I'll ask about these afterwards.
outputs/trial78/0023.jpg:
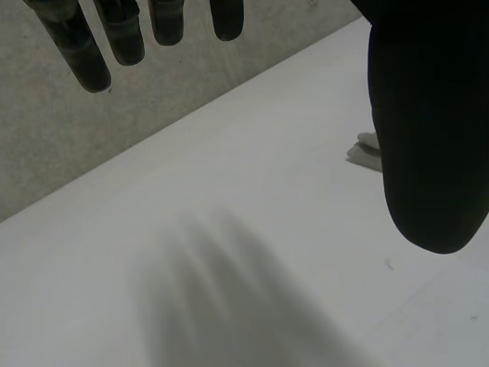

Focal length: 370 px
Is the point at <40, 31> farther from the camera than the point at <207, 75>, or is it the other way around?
point at <207, 75>
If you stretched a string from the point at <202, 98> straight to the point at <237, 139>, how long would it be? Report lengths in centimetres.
23.5
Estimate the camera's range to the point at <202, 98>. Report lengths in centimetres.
67.0
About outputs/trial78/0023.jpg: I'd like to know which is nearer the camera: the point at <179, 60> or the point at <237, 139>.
point at <237, 139>
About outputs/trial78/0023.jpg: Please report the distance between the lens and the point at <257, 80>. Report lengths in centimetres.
66.5
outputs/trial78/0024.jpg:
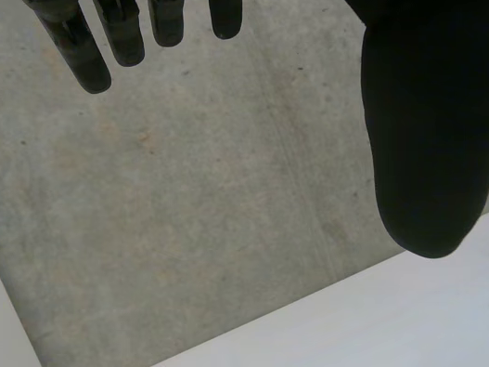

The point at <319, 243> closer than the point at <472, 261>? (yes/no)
no
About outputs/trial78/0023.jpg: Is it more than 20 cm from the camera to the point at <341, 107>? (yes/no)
yes
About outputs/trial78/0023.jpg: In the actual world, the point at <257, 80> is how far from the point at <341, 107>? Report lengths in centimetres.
28.1
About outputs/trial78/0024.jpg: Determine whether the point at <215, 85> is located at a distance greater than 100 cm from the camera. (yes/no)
no
